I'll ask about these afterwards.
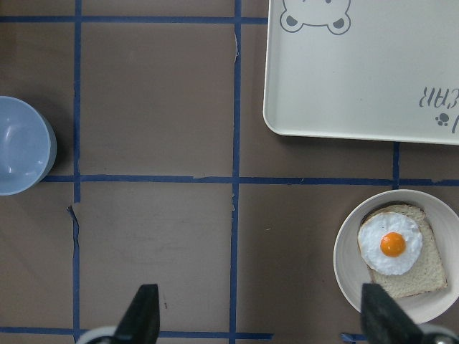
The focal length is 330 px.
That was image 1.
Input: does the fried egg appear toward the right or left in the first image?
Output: right
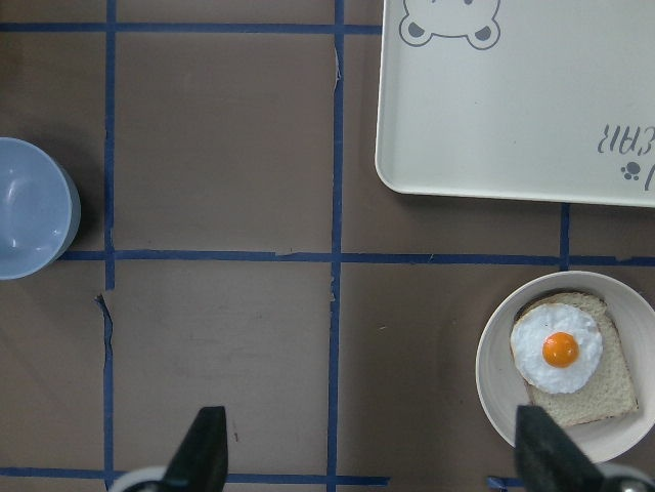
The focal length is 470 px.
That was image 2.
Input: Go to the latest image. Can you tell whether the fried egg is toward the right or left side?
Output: right
